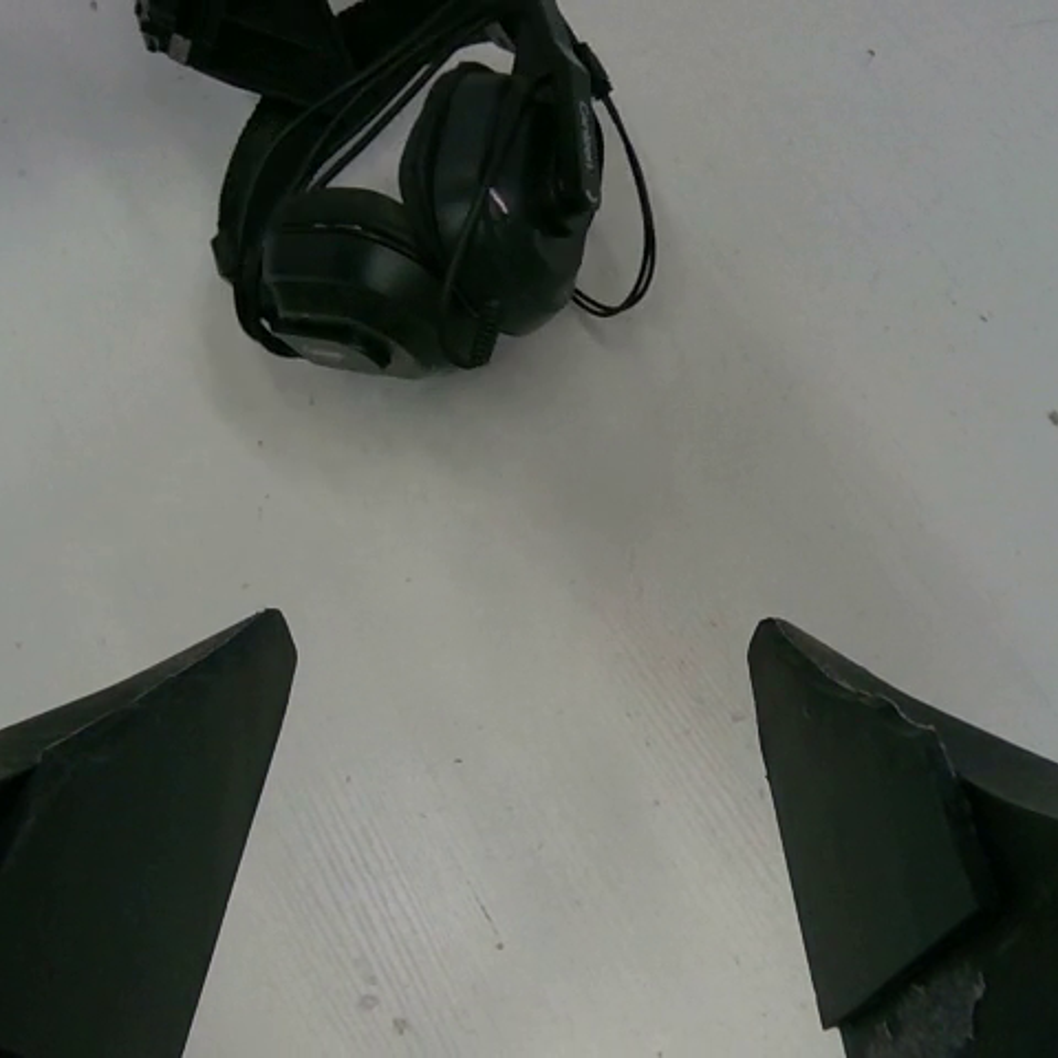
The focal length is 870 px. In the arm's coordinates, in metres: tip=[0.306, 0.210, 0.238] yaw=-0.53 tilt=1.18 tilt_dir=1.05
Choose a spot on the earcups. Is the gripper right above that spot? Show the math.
Earcups: at (411, 243)
Spot straight below the gripper: (550, 733)
Error right in the picture ≈ -0.046 m
Error up in the picture ≈ 0.149 m
Picture right, in the arm's axes = (cos(yaw), sin(yaw)) = (cos(-0.53), sin(-0.53)) = (0.863, -0.506)
Picture up, in the arm's axes = (-sin(yaw), cos(yaw)) = (0.506, 0.863)
Move = error right * picture right + error up * picture up = -0.046 * (0.863, -0.506) + 0.149 * (0.506, 0.863) = (0.036, 0.152) m
New position = tip + move = (0.306, 0.210) + (0.036, 0.152) = (0.342, 0.362) m
Length of the move = sqrt(0.036^2 + 0.152^2) = 0.156 m
Lined up (within 0.02 m)? 0.156 >= 0.02, so no
